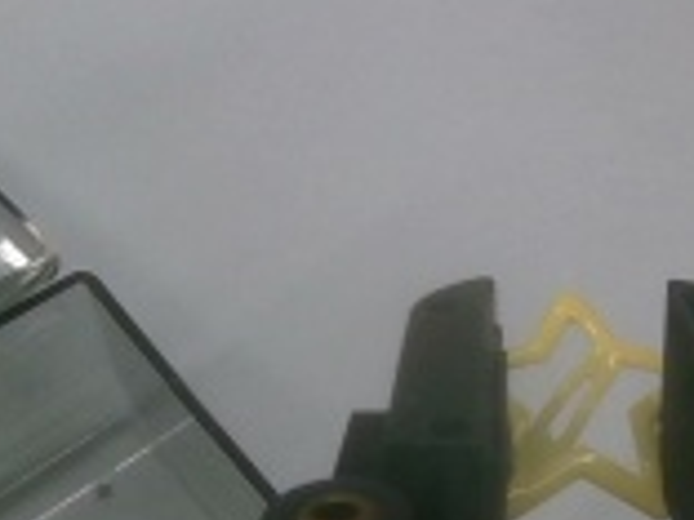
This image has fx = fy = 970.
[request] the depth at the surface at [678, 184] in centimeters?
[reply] about 23.6 centimeters
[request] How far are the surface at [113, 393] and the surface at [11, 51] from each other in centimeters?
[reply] about 9.8 centimeters
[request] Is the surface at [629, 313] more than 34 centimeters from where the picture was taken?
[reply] no
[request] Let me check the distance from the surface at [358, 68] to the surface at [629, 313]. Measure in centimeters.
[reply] about 9.3 centimeters
